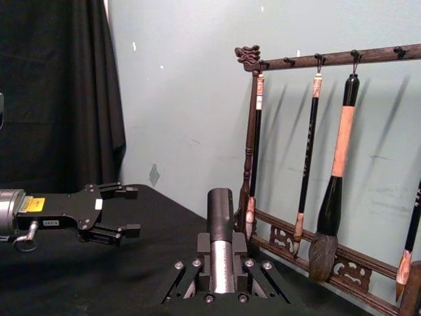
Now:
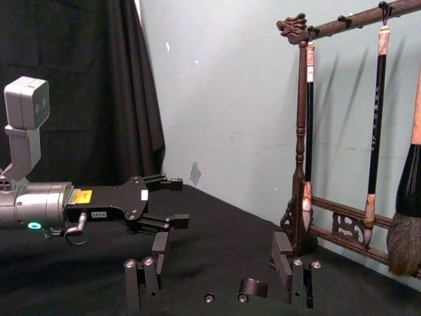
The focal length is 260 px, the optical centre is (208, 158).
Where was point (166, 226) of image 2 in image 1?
[118, 235]
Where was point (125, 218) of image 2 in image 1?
[78, 228]
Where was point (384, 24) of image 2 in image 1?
[318, 71]
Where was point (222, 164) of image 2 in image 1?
[180, 169]
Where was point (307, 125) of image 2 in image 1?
[254, 148]
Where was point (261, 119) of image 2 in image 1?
[218, 131]
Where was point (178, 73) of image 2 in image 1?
[143, 75]
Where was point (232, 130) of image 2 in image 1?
[191, 138]
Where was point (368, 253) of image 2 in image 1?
[295, 261]
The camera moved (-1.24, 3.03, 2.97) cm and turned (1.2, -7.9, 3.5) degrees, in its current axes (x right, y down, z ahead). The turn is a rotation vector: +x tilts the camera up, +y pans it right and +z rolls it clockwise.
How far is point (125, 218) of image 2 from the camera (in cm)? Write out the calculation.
Same point in image 1: (78, 228)
Lens distortion: small
Without the rotation = (78, 228) rotated by (-1.2, 7.9, -3.5) degrees = (124, 236)
Parallax in y = 236 − 218 = 18 px
Pixels from centre = 236 − 158 = 78 px
Depth = (focal length × move down − pixels from centre × move ahead) ÷ parallax = (260 × 3.03 − 78 × 2.97) ÷ 18 = (787.8 − 231.66) ÷ 18 = 556.14 ÷ 18 = 30.9 cm
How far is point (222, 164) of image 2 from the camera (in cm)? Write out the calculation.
Same point in image 1: (180, 169)
Lens distortion: small
Without the rotation = (180, 169) rotated by (-1.2, 7.9, -3.5) degrees = (217, 175)
Parallax in y = 175 − 164 = 11 px
Pixels from centre = 175 − 158 = 17 px
Depth = (focal length × move down − pixels from centre × move ahead) ÷ parallax = (260 × 3.03 − 17 × 2.97) ÷ 11 = (787.8 − 50.49) ÷ 11 = 737.31 ÷ 11 = 67.0 cm
